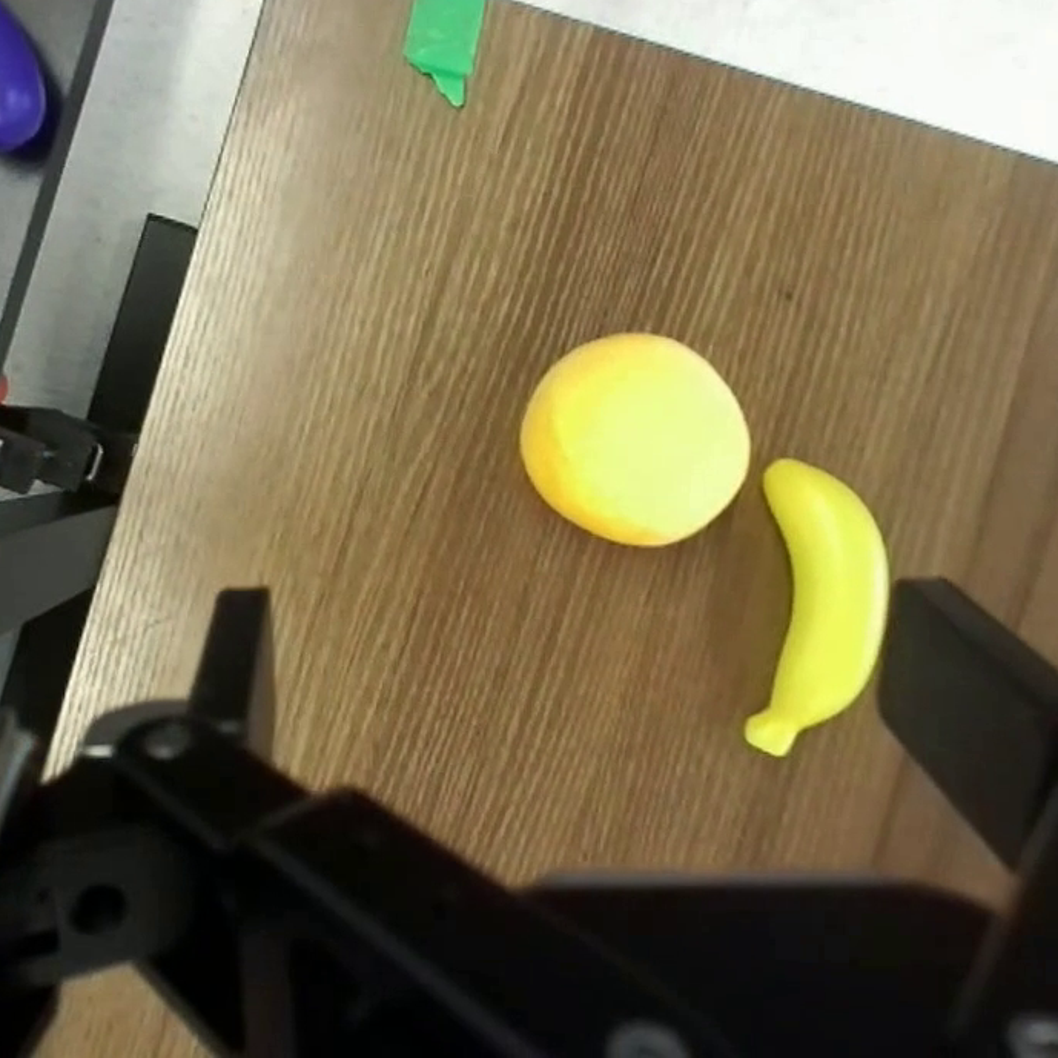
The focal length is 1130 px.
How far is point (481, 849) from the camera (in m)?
0.40
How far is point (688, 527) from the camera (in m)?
0.34
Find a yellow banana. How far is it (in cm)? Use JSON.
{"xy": [823, 607], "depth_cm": 37.3}
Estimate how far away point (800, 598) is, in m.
0.38
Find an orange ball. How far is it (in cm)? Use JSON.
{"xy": [638, 439], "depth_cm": 33.6}
